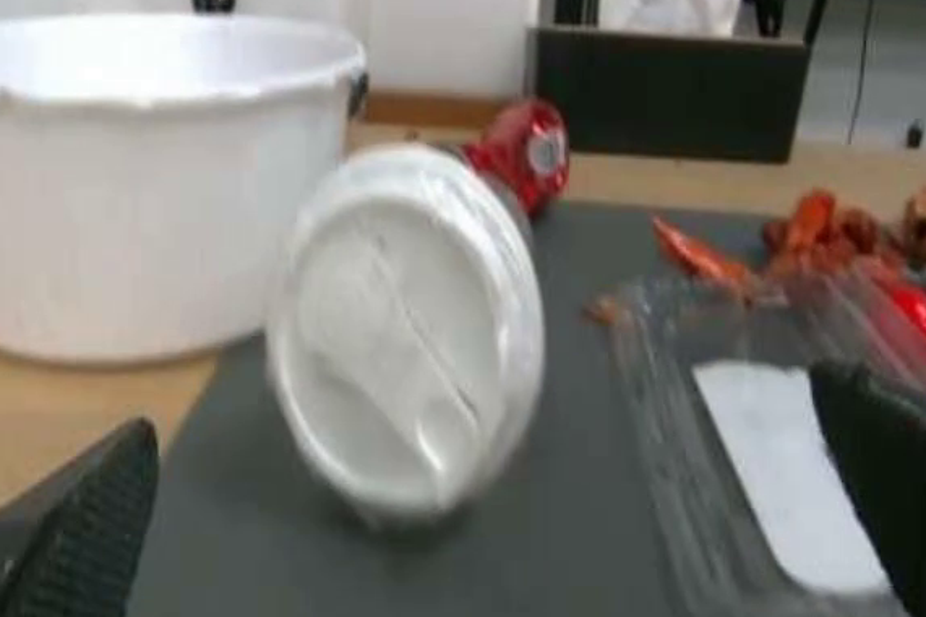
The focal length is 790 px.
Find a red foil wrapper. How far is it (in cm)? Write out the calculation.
Location: (524, 150)
Opposite edges: (495, 119), (564, 188)
Size in the image = √((564 - 495)² + (188 - 119)²) = 98 px
Physical size ≈ 5.8 cm
Distance = focal length × physical size / size in the image = 790 × 5.8 / 98 = 46.8 cm
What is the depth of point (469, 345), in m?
0.23
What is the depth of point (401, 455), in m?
0.24
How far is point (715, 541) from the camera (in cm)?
24.7
